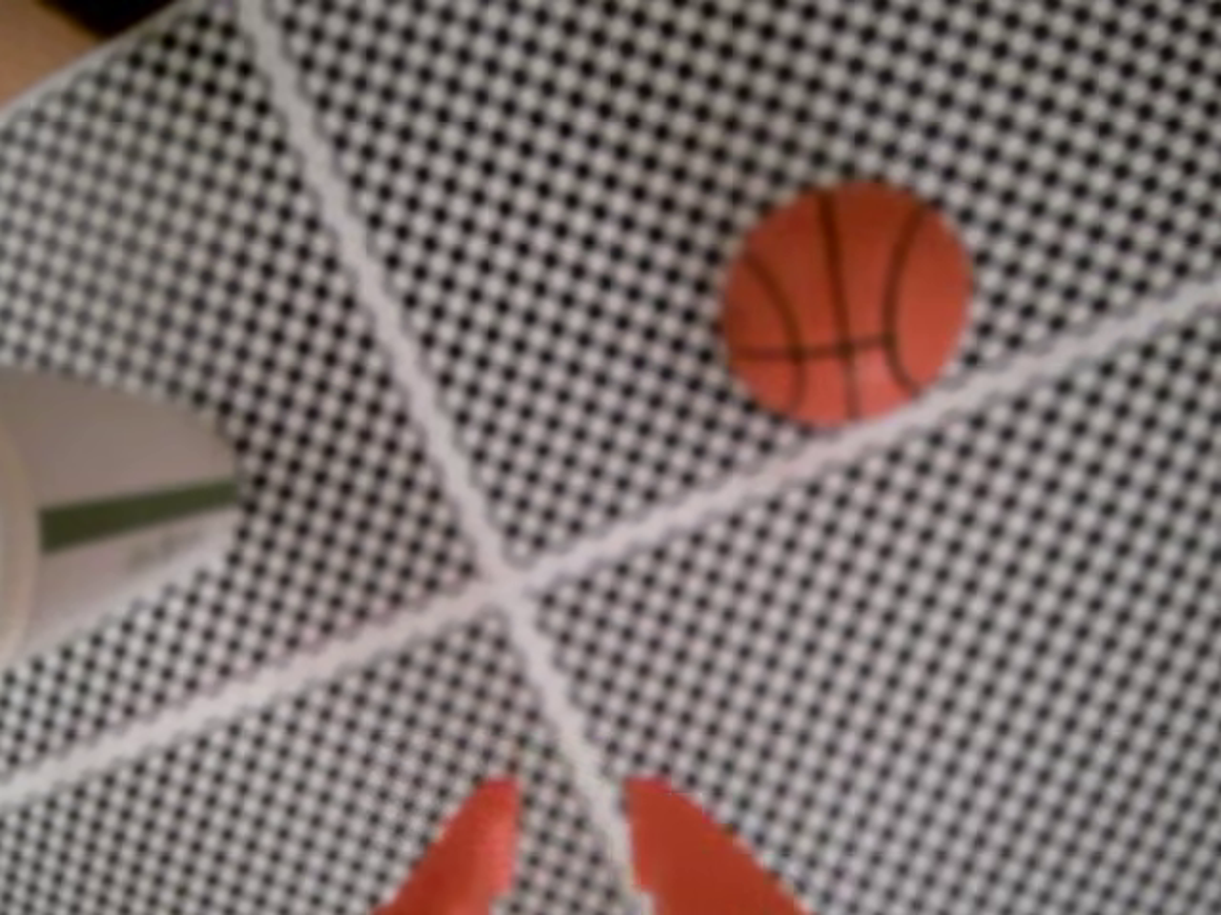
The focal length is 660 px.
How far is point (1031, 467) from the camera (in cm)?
21.3
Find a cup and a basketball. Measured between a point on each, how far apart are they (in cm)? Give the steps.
Cup: at (96, 498), depth ~ 15.3 cm
Basketball: at (844, 302), depth ~ 15.1 cm
Gap across the image ~ 17.7 cm
Depth gap = 15.3 - 15.1 = 0.2 cm
Straight-line distance = sqrt(gap across the image**2 + depth gap**2) = sqrt(17.7**2 + 0.2**2) = 17.7 cm
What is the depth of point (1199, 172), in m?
0.200
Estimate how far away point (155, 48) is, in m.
0.210
